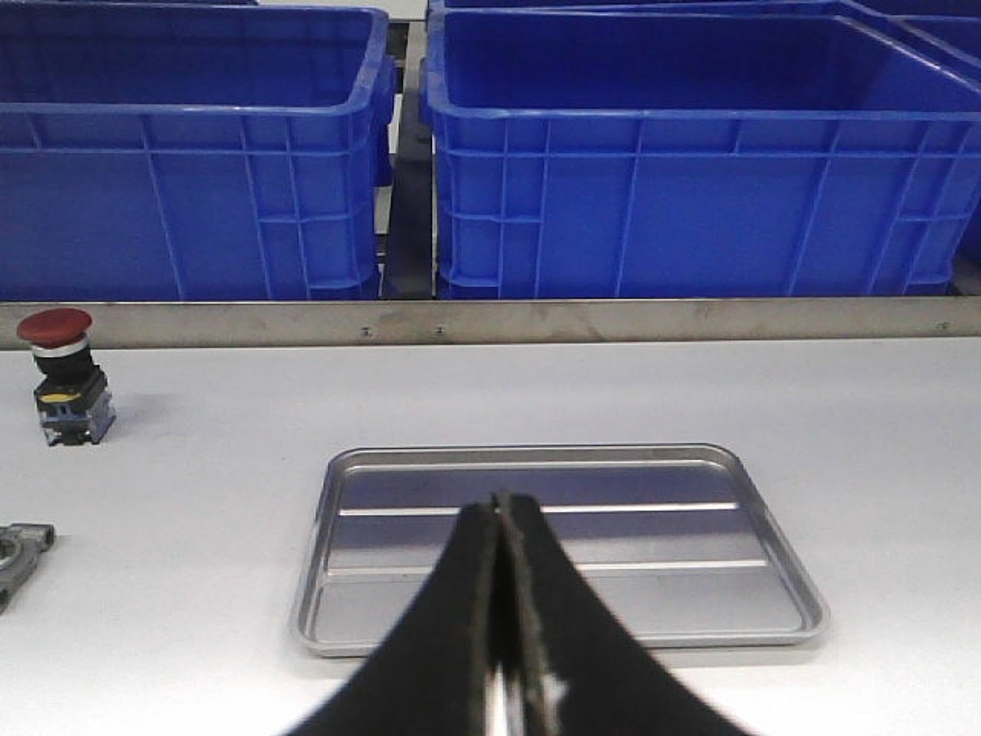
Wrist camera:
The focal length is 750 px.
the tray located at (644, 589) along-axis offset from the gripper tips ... 19.9 cm
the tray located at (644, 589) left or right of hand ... Right
